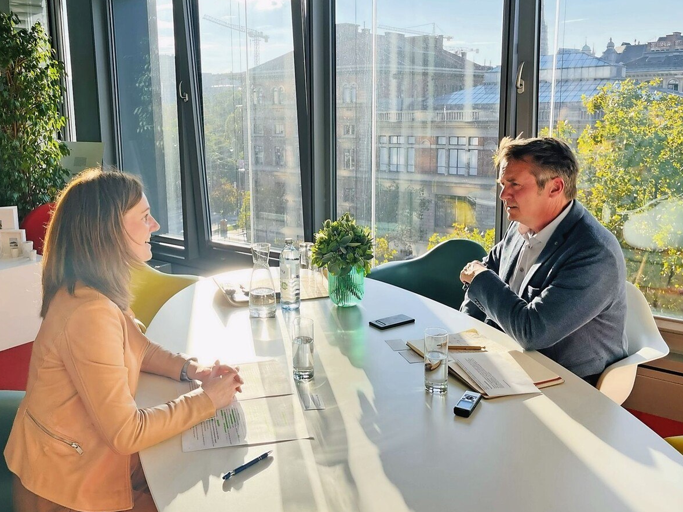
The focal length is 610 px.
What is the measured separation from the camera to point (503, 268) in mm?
2669

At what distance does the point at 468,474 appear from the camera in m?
1.27

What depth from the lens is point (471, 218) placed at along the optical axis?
3.76 m

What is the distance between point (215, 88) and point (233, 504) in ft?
14.0

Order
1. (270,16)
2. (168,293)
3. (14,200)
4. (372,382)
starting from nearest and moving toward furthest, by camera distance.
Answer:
(372,382) < (168,293) < (270,16) < (14,200)

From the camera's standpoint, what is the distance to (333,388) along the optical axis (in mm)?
1693

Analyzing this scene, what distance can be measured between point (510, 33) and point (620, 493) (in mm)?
2801

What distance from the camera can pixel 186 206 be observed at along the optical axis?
5269 mm

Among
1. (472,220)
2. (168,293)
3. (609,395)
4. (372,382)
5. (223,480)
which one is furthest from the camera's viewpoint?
(472,220)

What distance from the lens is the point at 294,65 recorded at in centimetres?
435

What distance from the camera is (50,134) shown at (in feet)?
18.2

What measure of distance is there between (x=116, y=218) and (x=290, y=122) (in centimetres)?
314

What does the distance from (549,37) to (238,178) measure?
2.62 m

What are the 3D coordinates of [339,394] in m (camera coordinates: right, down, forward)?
(0.00, 0.38, 1.66)

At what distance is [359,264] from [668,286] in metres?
1.76

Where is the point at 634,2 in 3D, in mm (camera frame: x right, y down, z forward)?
(1433, -1242, 3009)

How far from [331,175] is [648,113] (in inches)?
84.3

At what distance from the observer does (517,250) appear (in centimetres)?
256

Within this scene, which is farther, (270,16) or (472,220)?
(270,16)

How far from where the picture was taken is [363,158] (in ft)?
14.0

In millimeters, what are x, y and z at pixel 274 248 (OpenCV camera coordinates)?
(-530, -57, 4843)

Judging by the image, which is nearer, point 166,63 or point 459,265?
point 459,265

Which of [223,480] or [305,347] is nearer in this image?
[223,480]
